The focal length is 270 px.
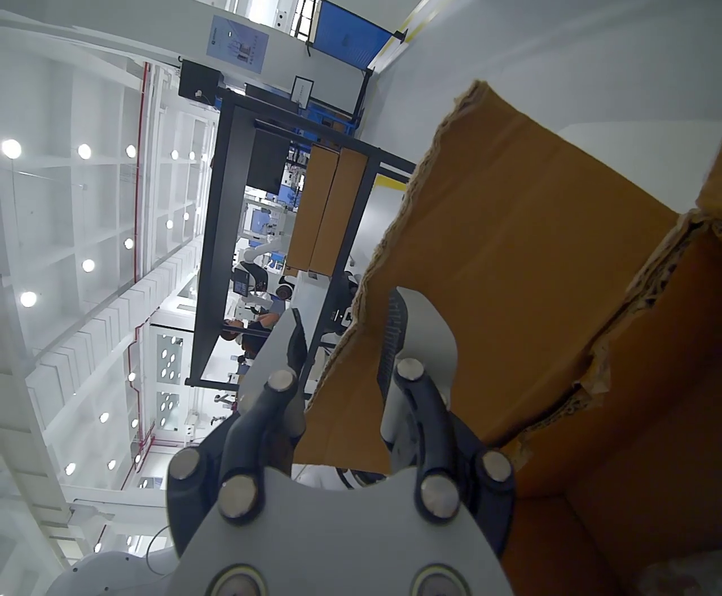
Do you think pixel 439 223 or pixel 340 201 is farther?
pixel 340 201

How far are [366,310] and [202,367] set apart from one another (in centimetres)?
93.6

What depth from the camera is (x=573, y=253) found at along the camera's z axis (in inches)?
4.74

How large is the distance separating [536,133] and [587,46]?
159.1cm

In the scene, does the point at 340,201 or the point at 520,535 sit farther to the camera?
the point at 340,201

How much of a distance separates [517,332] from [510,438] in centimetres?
8.1

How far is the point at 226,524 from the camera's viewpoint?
0.052m

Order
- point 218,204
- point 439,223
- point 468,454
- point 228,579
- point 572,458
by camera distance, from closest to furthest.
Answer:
point 228,579, point 468,454, point 439,223, point 572,458, point 218,204

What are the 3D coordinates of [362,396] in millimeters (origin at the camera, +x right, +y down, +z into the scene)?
(5, 52, 145)

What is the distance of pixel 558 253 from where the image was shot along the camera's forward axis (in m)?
0.120

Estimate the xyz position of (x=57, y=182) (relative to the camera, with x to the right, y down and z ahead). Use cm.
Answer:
(-375.8, -151.8, 317.3)

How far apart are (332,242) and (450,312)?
60.8 cm

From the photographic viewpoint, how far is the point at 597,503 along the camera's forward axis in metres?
0.216

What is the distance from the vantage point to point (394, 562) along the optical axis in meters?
0.047

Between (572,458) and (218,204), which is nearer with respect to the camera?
(572,458)

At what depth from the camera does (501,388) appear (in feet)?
0.487

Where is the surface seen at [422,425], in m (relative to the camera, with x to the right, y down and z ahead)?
(0.018, 0.032, 0.069)

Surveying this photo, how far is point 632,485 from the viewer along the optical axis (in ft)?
0.652

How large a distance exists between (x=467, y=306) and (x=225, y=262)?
2.818 feet

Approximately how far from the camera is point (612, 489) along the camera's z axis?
210mm

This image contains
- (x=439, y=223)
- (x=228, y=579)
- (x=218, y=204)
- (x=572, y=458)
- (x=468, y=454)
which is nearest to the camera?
(x=228, y=579)

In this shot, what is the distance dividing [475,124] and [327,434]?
0.544 ft

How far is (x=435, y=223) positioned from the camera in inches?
4.47
